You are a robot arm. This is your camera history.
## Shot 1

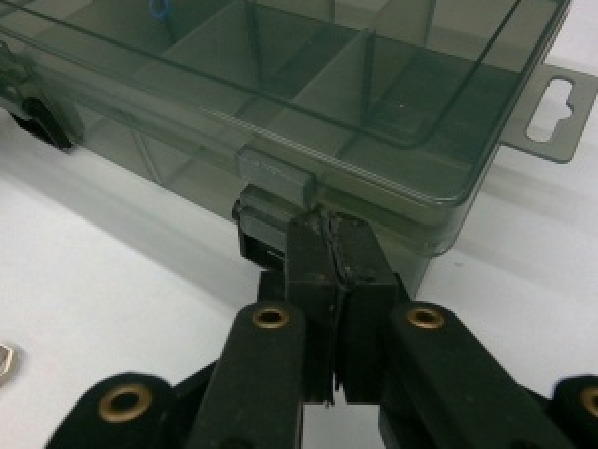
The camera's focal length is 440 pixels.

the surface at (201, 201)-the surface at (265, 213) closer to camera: the surface at (265, 213)
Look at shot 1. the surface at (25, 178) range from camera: 165 millimetres
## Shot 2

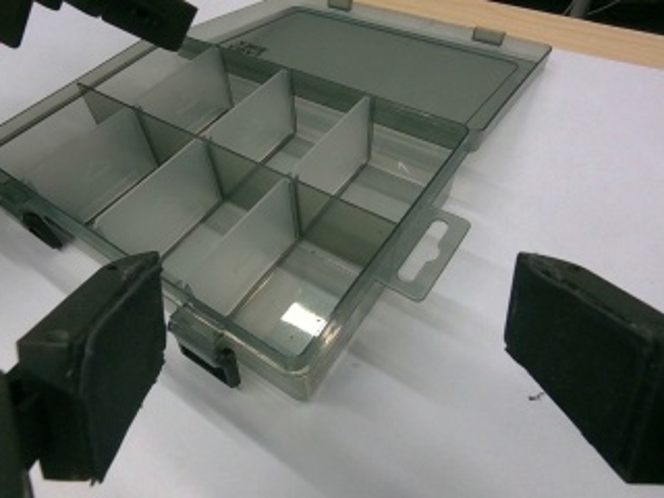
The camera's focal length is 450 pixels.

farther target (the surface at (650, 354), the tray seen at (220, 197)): the tray seen at (220, 197)
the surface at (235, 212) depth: 224 millimetres
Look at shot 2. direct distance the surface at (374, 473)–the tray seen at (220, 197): 143 millimetres
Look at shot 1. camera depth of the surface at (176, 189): 153 millimetres
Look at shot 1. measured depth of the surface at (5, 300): 134 millimetres
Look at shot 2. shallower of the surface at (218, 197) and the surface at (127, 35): the surface at (218, 197)
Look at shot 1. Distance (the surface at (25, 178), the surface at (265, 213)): 115 millimetres
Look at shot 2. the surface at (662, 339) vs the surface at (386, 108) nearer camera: the surface at (662, 339)
